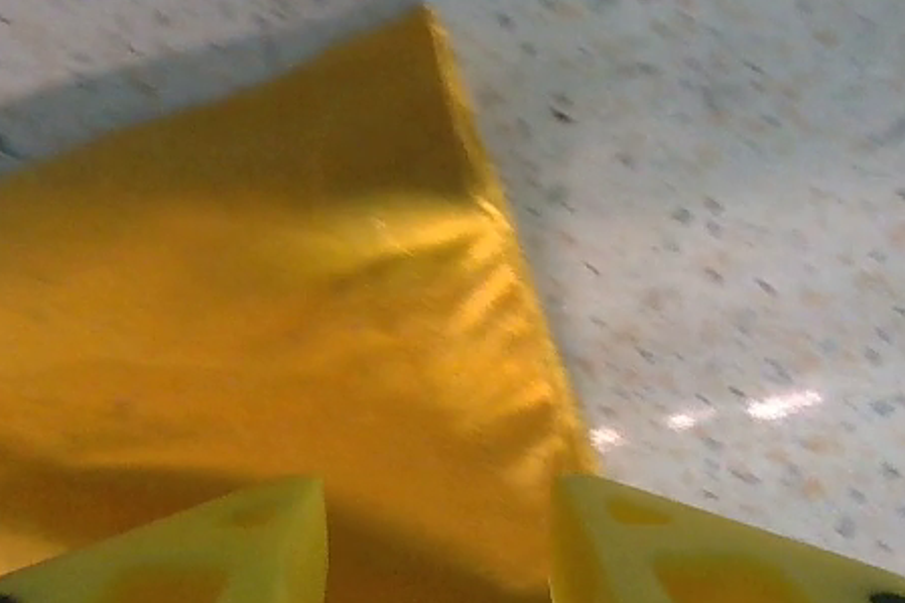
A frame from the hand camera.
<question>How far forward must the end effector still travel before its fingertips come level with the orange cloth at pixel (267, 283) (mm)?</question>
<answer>40 mm.</answer>
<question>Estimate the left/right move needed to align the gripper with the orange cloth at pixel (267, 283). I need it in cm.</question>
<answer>2.7 cm to the left.</answer>
